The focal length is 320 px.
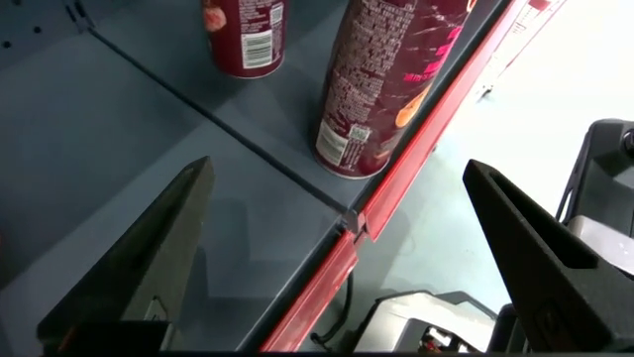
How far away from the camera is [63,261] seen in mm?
205

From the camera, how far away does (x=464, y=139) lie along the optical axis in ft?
5.00

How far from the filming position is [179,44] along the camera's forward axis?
0.986 feet

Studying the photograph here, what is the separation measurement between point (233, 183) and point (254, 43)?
113 mm

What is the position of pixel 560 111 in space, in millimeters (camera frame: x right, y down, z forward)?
(1262, -390, 1692)

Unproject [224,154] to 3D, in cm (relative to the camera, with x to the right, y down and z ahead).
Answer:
(-7.2, -2.5, 25.4)

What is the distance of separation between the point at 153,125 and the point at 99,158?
4.5 centimetres

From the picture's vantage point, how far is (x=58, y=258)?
0.20 metres

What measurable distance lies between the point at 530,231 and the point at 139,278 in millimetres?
101

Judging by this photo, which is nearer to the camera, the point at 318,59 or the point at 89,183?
the point at 89,183

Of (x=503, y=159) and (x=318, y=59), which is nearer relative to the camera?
(x=318, y=59)

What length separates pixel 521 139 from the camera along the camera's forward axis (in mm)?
1577

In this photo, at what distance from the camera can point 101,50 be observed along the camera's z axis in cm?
28.7

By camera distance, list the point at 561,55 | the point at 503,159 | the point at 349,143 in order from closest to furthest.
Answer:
the point at 349,143 → the point at 503,159 → the point at 561,55

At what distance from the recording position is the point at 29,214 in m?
0.22

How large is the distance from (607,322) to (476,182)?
60mm

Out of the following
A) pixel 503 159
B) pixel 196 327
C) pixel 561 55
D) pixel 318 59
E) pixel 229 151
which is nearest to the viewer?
pixel 196 327

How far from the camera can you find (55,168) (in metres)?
0.23

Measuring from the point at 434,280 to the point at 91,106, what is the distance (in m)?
1.17

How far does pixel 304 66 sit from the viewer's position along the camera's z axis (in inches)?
12.03

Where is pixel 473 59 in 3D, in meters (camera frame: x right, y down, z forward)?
(0.165, -0.135, 0.345)

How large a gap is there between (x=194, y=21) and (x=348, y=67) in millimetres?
214

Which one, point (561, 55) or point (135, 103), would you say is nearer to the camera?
point (135, 103)
